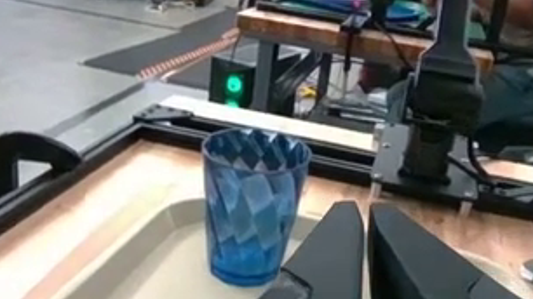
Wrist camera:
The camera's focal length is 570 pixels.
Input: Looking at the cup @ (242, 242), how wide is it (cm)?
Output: 7.0 cm
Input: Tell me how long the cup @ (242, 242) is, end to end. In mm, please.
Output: 129 mm
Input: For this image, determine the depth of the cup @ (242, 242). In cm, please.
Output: 43.8 cm
